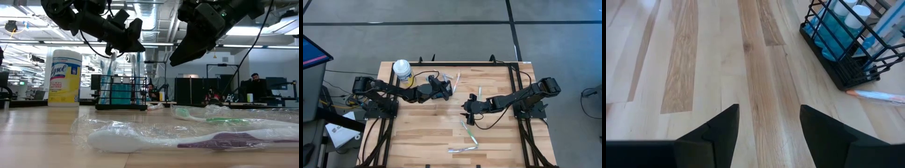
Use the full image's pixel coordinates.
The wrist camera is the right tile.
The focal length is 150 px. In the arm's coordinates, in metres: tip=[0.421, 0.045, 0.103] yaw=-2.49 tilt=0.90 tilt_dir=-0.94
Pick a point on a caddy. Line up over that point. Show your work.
Caddy: at (845, 73)
Spot straight below the gripper: (761, 141)
Error right in the image ~ 0.137 m
Error up in the image ~ 0.100 m
Image right, in the arm's axes = (cos(yaw), sin(yaw)) = (cos(-2.49), sin(-2.49)) = (-0.795, -0.606)
Image up, in the arm's axes = (-sin(yaw), cos(yaw)) = (0.606, -0.795)
Move = error right * image right + error up * image up = 0.137 * (-0.795, -0.606) + 0.100 * (0.606, -0.795) = (-0.048, -0.163) m
Target = tip + move = (0.421, 0.045) + (-0.048, -0.163) = (0.373, -0.118) m
Length of the move = sqrt((-0.048)**2 + (-0.163)**2) = 0.170 m
Lined up before moving (within 0.02 m)? 0.170 >= 0.02, so no
